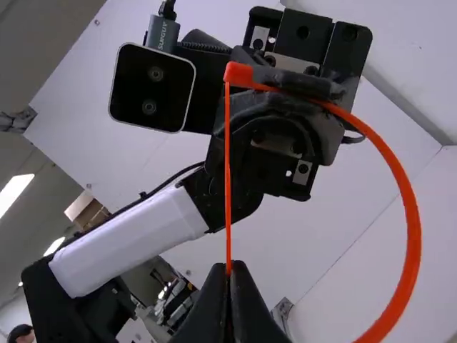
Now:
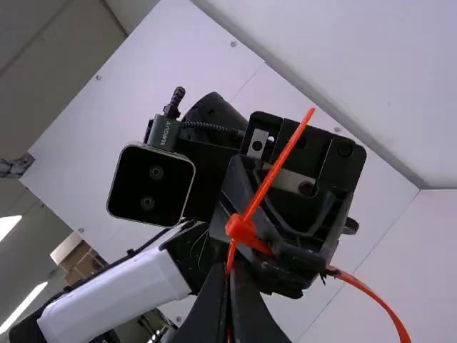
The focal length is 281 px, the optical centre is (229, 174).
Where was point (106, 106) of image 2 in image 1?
[107, 55]
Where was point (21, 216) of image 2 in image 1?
[33, 175]
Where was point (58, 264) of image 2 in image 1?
[72, 220]
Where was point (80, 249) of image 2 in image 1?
[92, 206]
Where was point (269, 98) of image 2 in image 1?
hidden
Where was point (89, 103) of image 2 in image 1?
[89, 51]
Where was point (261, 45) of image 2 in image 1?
out of view
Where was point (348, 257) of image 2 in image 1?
[360, 215]
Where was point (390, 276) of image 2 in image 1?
[404, 234]
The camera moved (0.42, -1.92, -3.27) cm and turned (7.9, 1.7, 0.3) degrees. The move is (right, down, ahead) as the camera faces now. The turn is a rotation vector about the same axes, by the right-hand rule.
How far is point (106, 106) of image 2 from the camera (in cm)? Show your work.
Match in image 1: (107, 55)
Lens distortion: small
Without the rotation = (107, 55) rotated by (-7.9, -1.7, -0.3) degrees = (102, 98)
Disparity in y = 98 - 106 = -8 px, too small to triangulate
Depth ~ 85.4 cm
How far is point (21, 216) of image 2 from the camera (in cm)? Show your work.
Match in image 1: (33, 175)
Lens distortion: small
Without the rotation = (33, 175) rotated by (-7.9, -1.7, -0.3) degrees = (18, 216)
Disparity in x = 18 - 21 = -3 px, too small to triangulate
Depth ~ 253.3 cm
